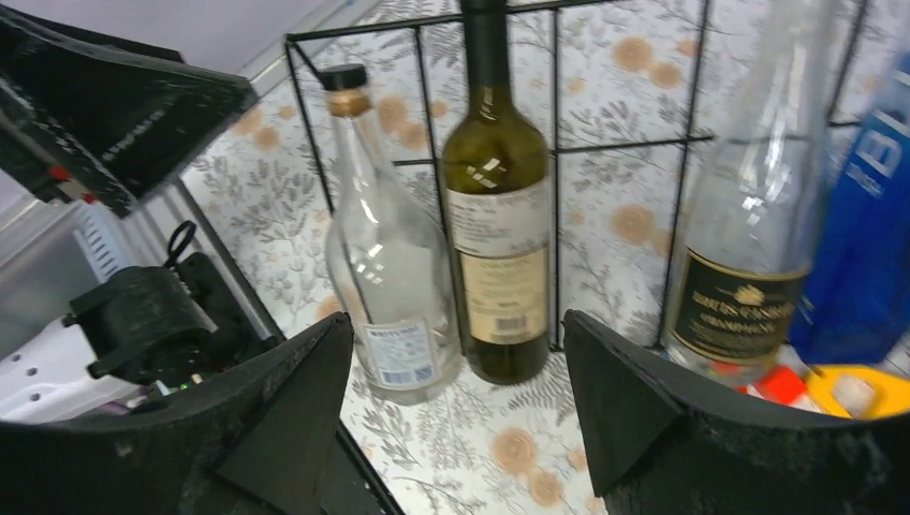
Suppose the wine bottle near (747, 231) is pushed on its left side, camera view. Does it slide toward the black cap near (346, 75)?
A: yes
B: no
B
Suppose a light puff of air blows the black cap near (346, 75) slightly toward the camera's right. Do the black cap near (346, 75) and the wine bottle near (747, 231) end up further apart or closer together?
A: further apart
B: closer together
B
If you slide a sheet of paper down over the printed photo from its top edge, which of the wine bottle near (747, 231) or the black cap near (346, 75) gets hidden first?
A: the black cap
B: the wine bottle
A
